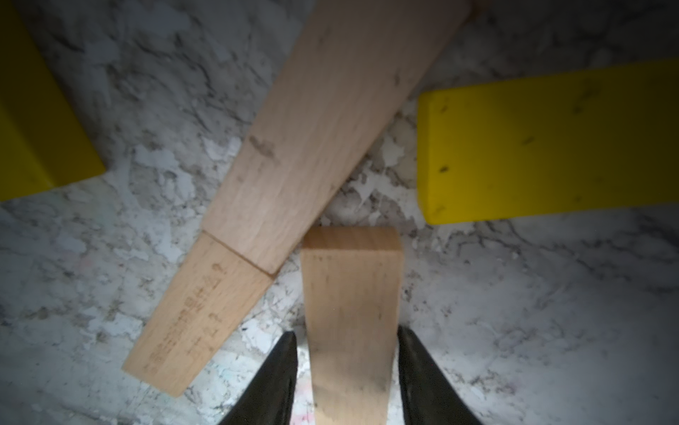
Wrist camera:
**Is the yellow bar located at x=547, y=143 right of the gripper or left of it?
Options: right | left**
right

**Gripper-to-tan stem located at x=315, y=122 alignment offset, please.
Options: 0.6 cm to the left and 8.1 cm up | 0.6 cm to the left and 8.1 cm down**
0.6 cm to the left and 8.1 cm up

